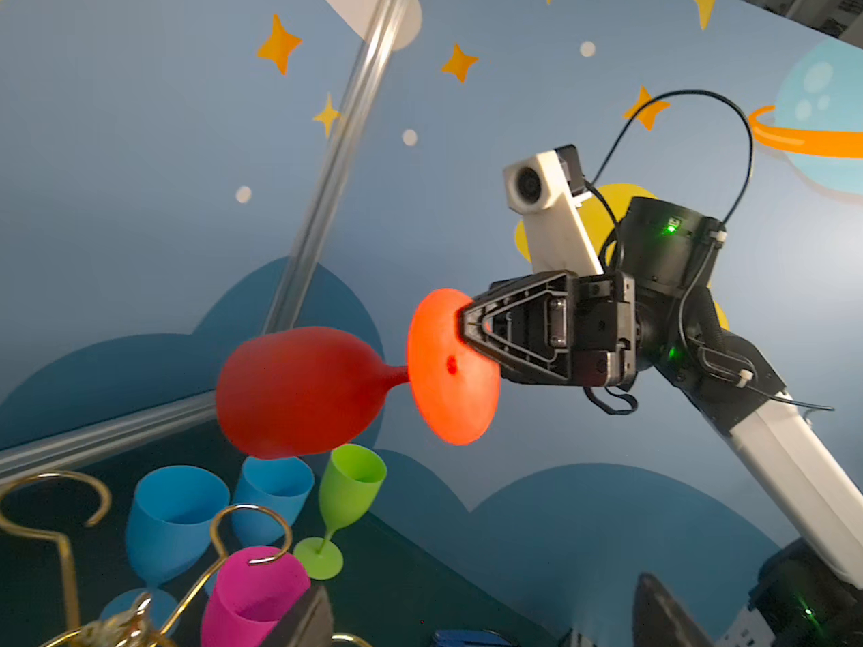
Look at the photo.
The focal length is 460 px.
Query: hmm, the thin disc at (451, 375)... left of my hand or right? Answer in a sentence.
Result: Relative to the end effector, the thin disc at (451, 375) falls on the left.
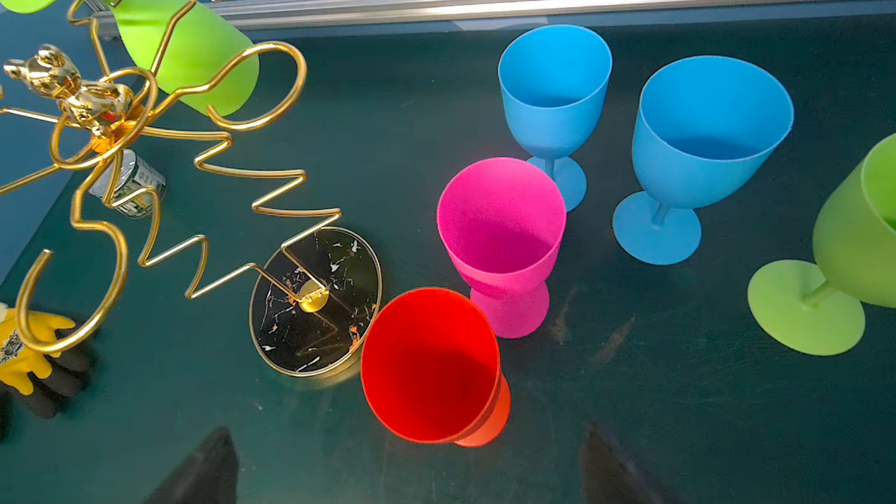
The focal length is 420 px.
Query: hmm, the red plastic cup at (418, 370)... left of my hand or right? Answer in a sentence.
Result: Relative to the end effector, the red plastic cup at (418, 370) falls on the right.
